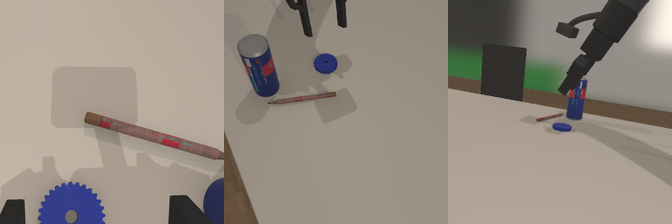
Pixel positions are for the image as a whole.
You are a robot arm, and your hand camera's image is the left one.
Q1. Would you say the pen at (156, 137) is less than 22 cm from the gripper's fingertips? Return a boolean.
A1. true

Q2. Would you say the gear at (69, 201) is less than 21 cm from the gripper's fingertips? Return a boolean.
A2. true

